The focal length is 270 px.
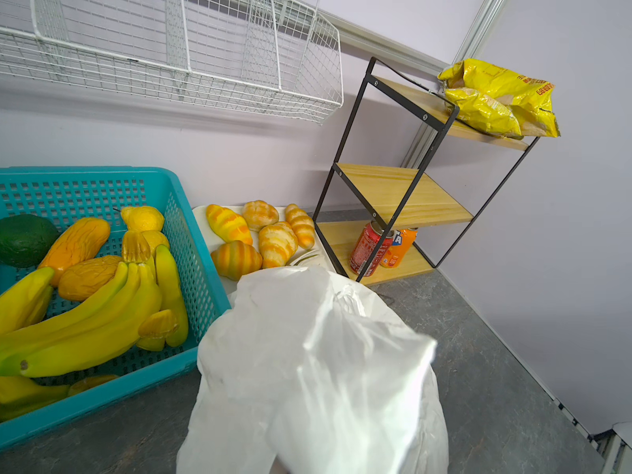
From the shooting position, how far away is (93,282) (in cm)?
37.6

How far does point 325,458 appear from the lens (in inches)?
2.28

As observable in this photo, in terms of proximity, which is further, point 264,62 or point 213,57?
point 264,62

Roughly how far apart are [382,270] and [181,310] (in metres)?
0.422

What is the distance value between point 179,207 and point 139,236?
0.090 metres

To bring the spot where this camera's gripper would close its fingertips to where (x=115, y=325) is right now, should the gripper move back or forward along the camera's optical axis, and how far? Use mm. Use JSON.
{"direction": "forward", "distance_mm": 220}

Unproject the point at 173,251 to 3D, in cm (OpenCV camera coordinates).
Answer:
(-24.1, 2.3, 47.2)

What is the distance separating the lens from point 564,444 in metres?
0.458

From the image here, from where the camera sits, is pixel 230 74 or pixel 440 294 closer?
pixel 230 74

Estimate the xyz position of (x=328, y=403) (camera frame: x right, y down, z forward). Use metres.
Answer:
(0.004, 0.045, 0.078)

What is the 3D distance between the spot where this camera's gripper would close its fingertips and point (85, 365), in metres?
0.296

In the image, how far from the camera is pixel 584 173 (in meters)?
0.502

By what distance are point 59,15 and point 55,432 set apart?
447mm

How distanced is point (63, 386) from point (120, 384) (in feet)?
0.315

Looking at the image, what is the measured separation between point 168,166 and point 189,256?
215 mm

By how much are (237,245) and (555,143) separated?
0.688 m

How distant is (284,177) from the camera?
2.211ft

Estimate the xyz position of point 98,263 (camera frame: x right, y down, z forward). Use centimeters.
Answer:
(-30.1, 3.4, 39.1)

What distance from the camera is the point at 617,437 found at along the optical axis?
1.635 ft

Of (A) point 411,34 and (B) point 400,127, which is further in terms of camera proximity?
(B) point 400,127

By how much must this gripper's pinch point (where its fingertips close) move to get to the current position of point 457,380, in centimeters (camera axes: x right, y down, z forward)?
(26.2, 20.2, 39.3)

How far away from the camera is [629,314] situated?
0.466 m

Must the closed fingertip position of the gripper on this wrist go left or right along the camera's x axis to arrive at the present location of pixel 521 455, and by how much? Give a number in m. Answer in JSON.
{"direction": "right", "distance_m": 0.334}

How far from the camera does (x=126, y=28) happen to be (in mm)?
377

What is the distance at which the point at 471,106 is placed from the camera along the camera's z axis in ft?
1.229
